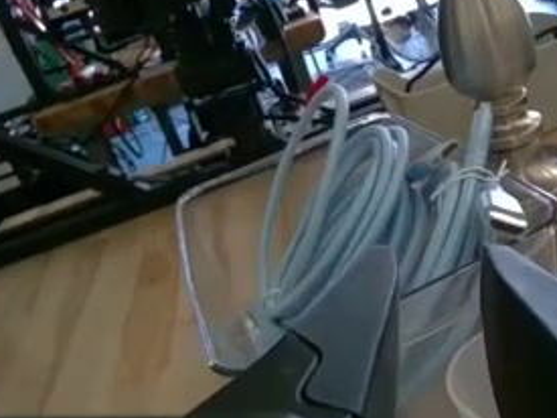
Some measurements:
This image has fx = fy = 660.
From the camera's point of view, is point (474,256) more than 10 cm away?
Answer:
Yep
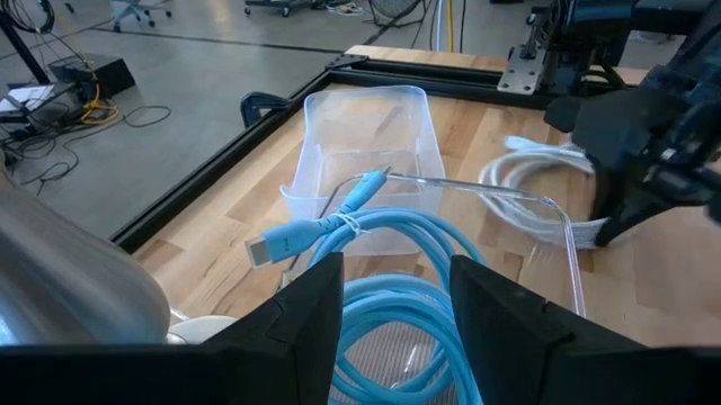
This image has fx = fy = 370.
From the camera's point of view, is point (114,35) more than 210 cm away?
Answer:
Yep
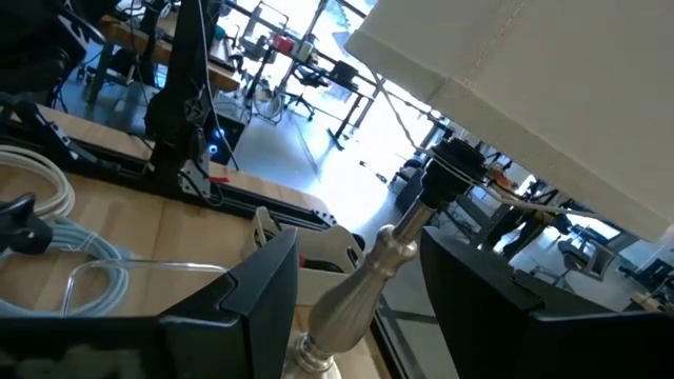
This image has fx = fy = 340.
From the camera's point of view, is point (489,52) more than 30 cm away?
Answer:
Nope
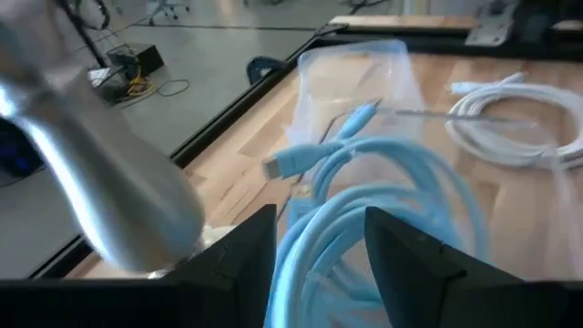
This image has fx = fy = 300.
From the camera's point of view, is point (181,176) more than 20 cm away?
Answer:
Nope
